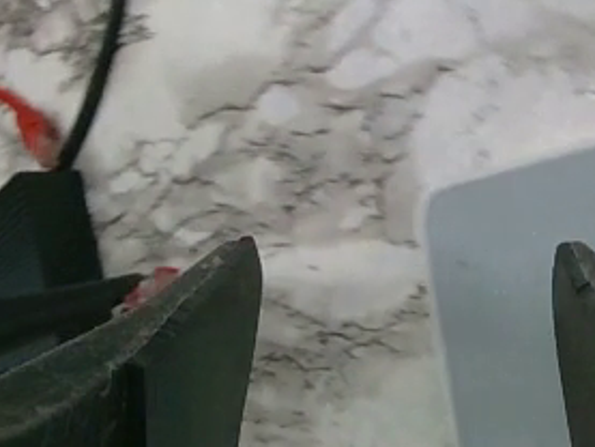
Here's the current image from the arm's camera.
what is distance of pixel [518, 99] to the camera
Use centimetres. 21.7 cm
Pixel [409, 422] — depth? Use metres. 0.249 m
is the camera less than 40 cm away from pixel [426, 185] yes
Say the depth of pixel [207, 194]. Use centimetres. 31.9 cm
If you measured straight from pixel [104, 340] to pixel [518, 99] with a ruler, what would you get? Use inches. 5.7 in
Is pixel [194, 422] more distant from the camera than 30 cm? no
